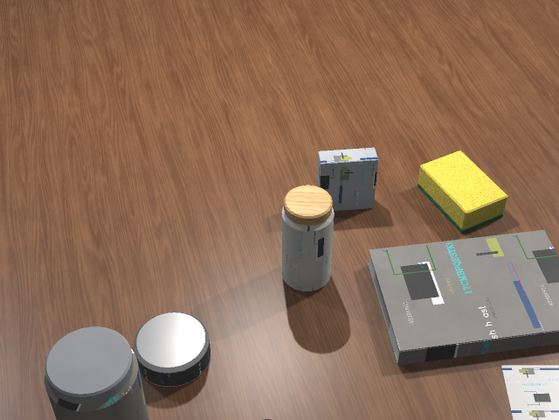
Query: Which is nearer to us in this shot, the box seen at (348, 177) or the can seen at (172, 349)? Answer in a sentence.
Result: Checking the box seen at (348, 177) against the can seen at (172, 349), the one with less depth is the can.
Query: Give me the depth of point (412, 59). Answer in a sentence.
Result: The image puts point (412, 59) at a depth of 142.6 cm.
Query: Who's closer to the camera, the jar seen at (95, 383) or point (380, 278)? Answer in a sentence.
Result: Out of the jar seen at (95, 383) and point (380, 278), closest to the camera is the jar seen at (95, 383).
Query: How far does point (473, 179) lie from the point of view of this shot? Answer in a sentence.
Result: The estimated depth of point (473, 179) from the camera is 115.1 cm.
Query: Looking at this photo, what's the depth of point (188, 206)? Answer in a sentence.
Result: Point (188, 206) lies at roughly 117.4 cm from the camera.
Query: Depth of point (524, 164) from the viewer? Answer in a sentence.
Result: The z-distance from the camera to point (524, 164) is 123.5 cm.
